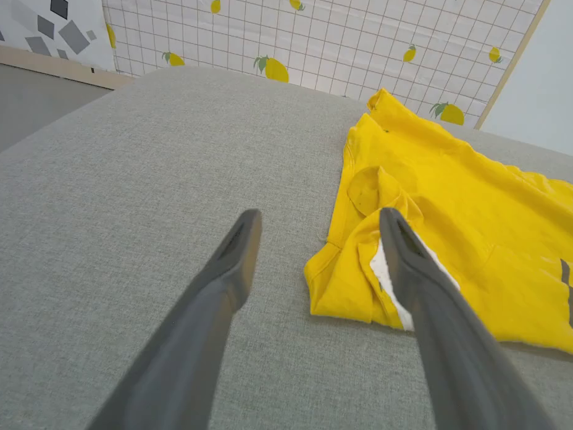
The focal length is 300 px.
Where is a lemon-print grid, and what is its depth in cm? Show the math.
Position in the image: (341, 41)
Endpoints: (115, 55), (512, 55)
Span in the image = 512 - 115 = 397 px
Physical span: about 126.1 cm
Depth = focal length * physical span / span in the image = 300 * 126.1 / 397 = 95.3 cm
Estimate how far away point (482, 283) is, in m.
0.22
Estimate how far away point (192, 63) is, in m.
1.00
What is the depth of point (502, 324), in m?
0.20
